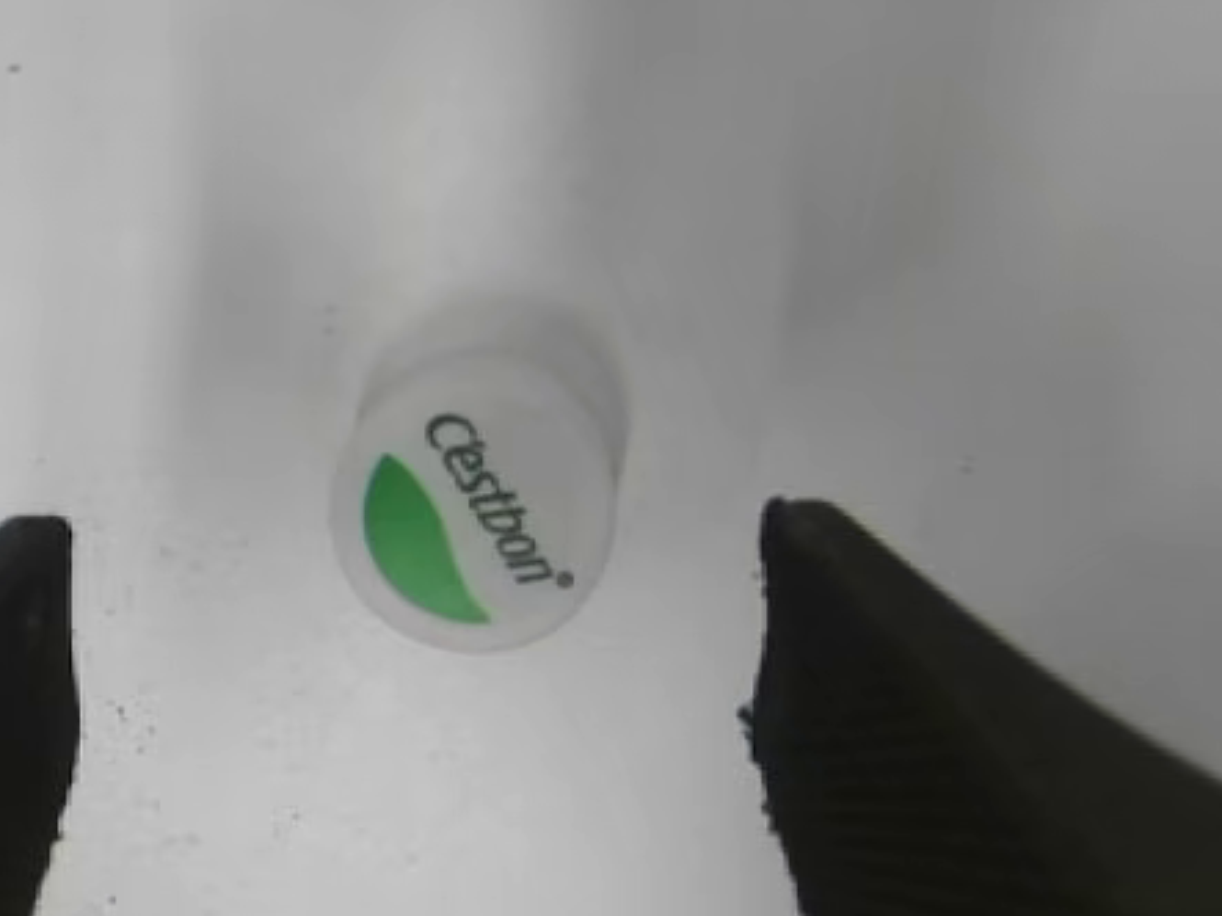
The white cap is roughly 0.031 meters across.
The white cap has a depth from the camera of 0.143 meters.
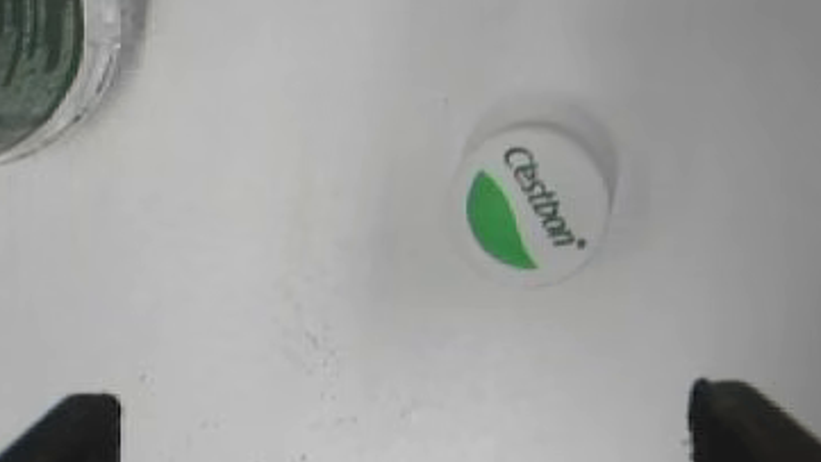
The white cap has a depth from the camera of 0.208 meters.
